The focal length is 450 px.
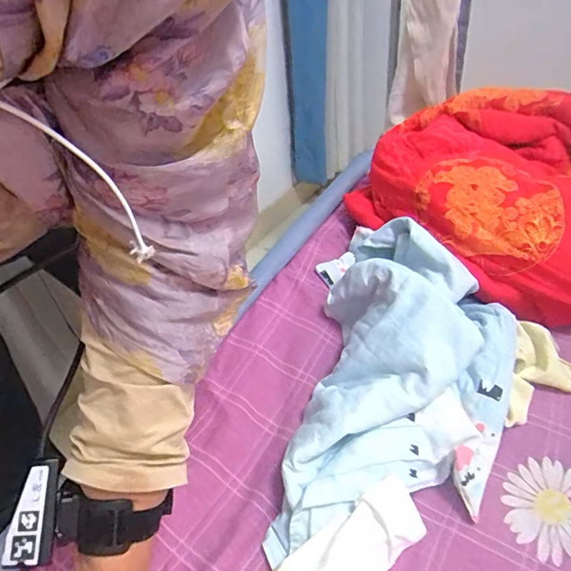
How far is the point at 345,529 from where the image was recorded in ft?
1.297

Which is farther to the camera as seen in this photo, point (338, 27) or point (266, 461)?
point (338, 27)

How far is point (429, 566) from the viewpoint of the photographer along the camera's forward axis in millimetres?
390

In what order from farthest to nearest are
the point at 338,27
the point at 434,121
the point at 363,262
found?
1. the point at 338,27
2. the point at 434,121
3. the point at 363,262

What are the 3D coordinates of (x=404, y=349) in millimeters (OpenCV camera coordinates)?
(130, 69, 473)

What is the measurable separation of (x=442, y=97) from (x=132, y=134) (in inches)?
36.11

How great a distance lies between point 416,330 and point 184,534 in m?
0.314

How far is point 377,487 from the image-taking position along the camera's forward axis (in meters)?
0.405

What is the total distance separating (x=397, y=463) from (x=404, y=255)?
27.0 cm

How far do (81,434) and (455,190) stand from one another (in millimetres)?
558

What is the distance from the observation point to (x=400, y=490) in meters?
0.405

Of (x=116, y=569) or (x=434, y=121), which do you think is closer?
(x=116, y=569)

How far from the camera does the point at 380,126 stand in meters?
1.879

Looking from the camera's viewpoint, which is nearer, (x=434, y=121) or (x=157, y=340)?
(x=157, y=340)

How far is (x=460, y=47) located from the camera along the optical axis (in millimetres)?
946

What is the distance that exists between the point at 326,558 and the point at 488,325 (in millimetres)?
323

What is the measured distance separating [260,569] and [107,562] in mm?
171

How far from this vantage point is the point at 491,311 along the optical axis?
0.551m

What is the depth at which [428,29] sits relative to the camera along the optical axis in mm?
904

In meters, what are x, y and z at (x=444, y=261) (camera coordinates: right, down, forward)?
(0.195, -0.029, 0.535)

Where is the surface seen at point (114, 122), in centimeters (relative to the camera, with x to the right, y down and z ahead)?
(-8.4, -8.1, 23.7)

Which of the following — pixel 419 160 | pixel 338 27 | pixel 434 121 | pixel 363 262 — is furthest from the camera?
pixel 338 27

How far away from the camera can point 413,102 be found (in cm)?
97.0
